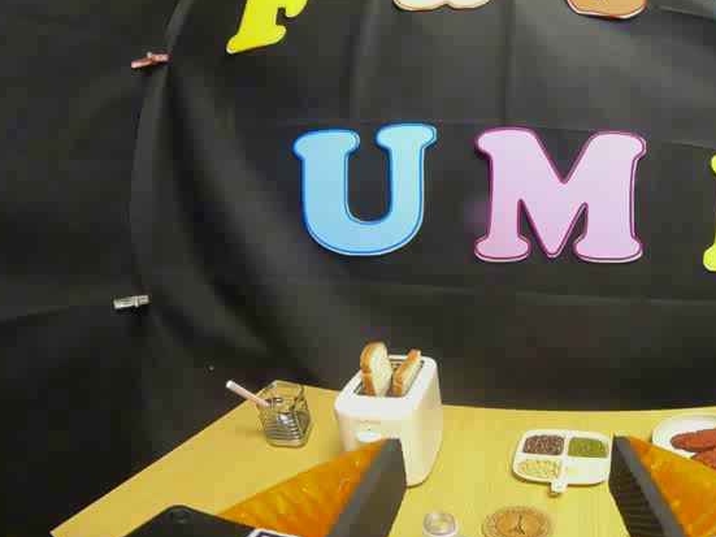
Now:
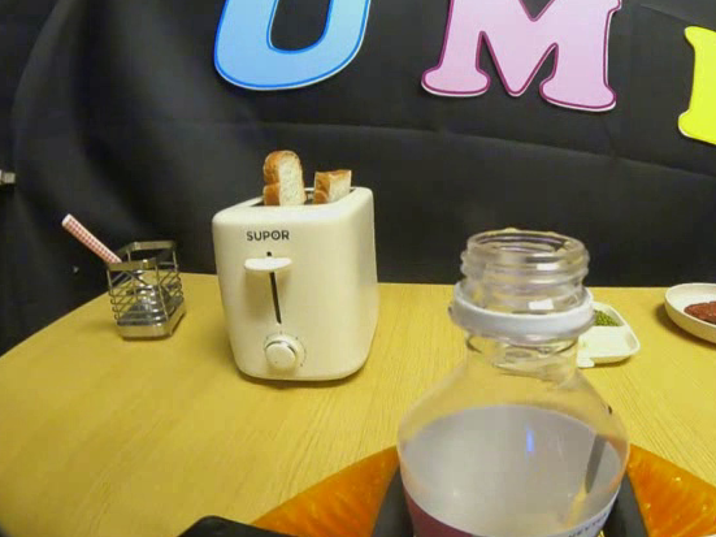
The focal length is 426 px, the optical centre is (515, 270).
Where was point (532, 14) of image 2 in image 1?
[562, 176]
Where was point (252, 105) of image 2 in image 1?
[344, 264]
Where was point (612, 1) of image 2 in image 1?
[637, 147]
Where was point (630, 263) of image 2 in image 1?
[658, 386]
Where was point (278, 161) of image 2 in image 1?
[370, 355]
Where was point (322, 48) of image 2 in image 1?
[392, 220]
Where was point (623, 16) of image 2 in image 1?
[648, 159]
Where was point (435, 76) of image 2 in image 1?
[486, 245]
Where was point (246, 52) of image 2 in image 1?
[331, 220]
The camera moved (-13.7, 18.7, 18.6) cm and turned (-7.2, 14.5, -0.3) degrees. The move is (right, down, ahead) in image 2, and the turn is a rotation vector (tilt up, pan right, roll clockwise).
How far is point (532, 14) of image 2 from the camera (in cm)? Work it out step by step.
Match in image 1: (562, 176)
Lens distortion: too large to triangulate
Estimated depth: about 61.0 cm
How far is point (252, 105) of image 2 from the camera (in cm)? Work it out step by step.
Match in image 1: (344, 264)
Lens distortion: too large to triangulate
Estimated depth: about 52.7 cm
